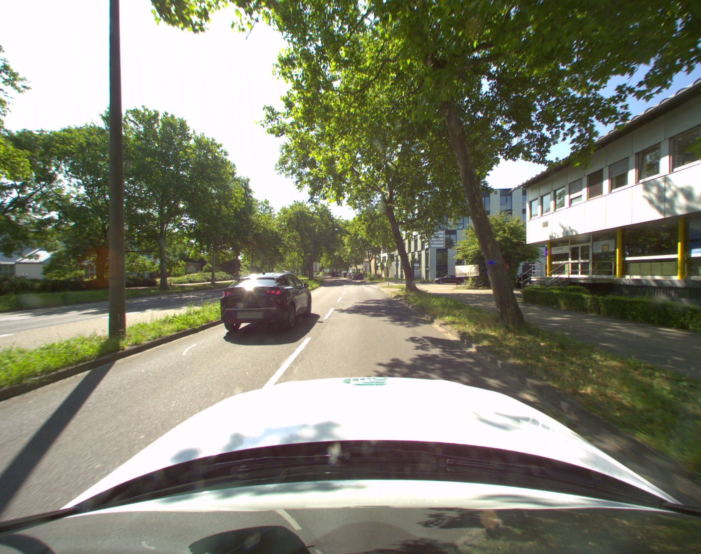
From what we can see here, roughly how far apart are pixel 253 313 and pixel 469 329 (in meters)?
5.23

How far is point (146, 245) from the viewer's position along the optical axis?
118 ft

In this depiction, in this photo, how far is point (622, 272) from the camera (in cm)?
1446

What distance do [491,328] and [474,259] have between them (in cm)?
2565

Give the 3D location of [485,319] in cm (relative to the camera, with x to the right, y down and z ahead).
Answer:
(410, 125, 818)

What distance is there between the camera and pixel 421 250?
6014cm

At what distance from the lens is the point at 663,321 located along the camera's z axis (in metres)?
7.52

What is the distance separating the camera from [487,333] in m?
6.09

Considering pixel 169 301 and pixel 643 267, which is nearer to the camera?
pixel 643 267

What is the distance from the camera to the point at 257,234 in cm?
4356

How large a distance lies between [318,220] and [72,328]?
43668 millimetres

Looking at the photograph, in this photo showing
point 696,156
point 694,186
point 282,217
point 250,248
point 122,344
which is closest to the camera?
point 696,156

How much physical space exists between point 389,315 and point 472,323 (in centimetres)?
339

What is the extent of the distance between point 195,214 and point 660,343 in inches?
1136

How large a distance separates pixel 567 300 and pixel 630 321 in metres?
3.22

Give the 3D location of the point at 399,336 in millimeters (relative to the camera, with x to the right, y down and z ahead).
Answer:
(1200, 1452, 6750)

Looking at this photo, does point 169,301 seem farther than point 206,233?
No

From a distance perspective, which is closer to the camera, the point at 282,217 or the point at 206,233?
the point at 206,233

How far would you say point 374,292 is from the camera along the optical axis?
23.0 metres

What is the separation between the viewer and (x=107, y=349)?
226 inches

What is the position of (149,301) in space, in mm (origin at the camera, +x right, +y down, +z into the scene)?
(-14124, 1679, 20050)

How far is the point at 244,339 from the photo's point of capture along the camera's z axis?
22.6ft

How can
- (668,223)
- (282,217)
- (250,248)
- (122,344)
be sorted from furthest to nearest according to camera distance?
(250,248), (282,217), (668,223), (122,344)
